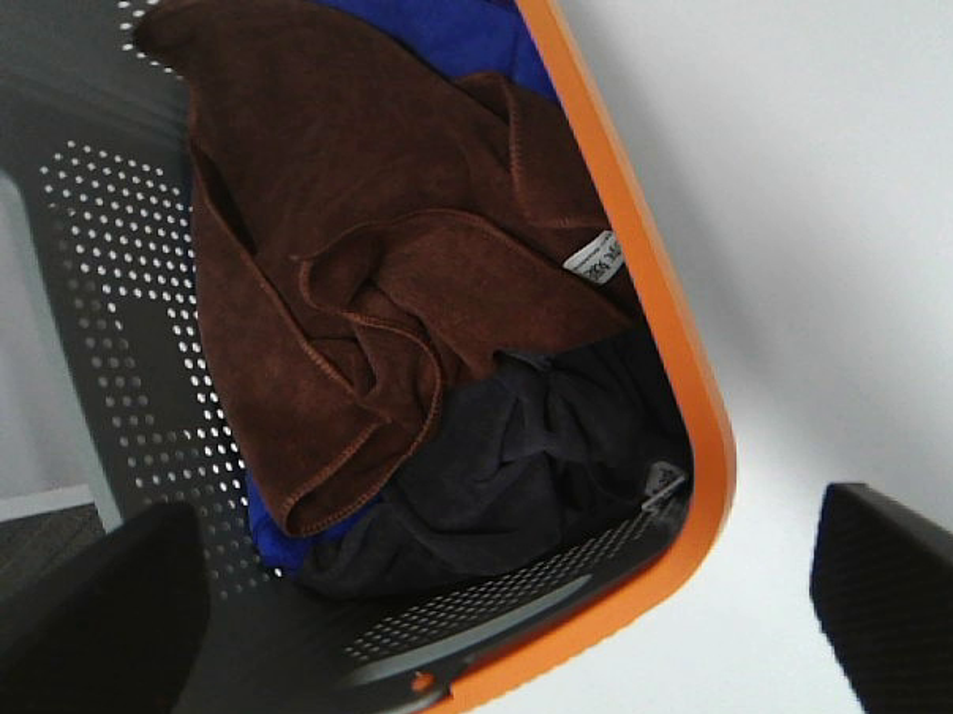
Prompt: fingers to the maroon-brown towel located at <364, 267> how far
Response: Estimated at 27.2 cm.

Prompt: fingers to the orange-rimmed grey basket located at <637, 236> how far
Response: Estimated at 13.6 cm.

